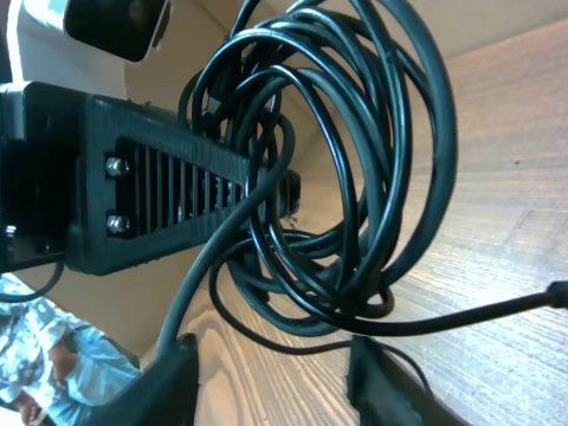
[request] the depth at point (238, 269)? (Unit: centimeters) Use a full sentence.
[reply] Measured from the camera, point (238, 269) is 13.9 cm away.
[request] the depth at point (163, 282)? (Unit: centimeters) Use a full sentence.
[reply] Measured from the camera, point (163, 282) is 82.8 cm away.
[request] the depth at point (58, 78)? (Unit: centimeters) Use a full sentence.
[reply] Measured from the camera, point (58, 78) is 15.1 cm away.
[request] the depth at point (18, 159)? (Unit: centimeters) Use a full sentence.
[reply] Measured from the camera, point (18, 159) is 12.5 cm away.
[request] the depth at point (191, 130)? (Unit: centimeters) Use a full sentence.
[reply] Measured from the camera, point (191, 130) is 13.8 cm away.
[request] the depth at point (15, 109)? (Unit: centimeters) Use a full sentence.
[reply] Measured from the camera, point (15, 109) is 12.0 cm away.
